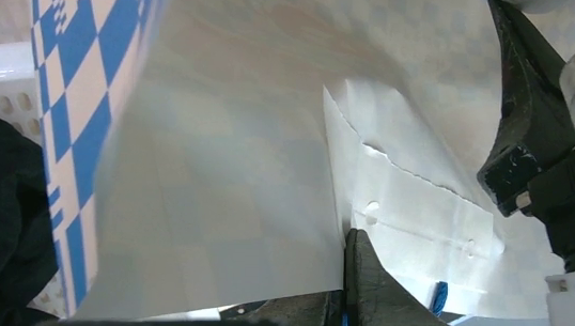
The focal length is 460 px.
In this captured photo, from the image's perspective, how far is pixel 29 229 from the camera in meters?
0.279

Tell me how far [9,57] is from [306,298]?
16.0 centimetres

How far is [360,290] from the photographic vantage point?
0.297 ft

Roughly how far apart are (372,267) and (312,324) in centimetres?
3.4

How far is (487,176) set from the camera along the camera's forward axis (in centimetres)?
14.4

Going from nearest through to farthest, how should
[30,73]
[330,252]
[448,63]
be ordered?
[330,252]
[30,73]
[448,63]

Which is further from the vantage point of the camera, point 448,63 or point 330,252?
point 448,63

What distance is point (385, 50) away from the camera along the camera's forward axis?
24.8 centimetres

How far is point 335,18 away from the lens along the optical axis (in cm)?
24.1

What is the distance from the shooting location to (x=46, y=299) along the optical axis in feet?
1.152

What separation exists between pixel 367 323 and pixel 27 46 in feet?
0.575

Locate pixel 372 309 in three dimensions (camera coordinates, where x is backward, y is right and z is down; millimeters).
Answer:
(-80, 15, 26)

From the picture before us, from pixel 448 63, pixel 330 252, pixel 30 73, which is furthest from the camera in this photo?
pixel 448 63

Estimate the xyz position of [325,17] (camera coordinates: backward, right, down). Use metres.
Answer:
(-0.239, 0.020, -0.074)

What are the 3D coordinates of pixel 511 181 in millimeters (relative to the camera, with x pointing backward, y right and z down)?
(-139, 71, 6)

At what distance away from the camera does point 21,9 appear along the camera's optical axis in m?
0.274

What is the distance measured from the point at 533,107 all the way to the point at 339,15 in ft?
0.392

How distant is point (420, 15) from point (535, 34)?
78mm

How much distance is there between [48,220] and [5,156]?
2.01 inches

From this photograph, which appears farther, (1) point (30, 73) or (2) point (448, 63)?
(2) point (448, 63)

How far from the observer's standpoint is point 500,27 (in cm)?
19.6

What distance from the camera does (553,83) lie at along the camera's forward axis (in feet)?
0.552
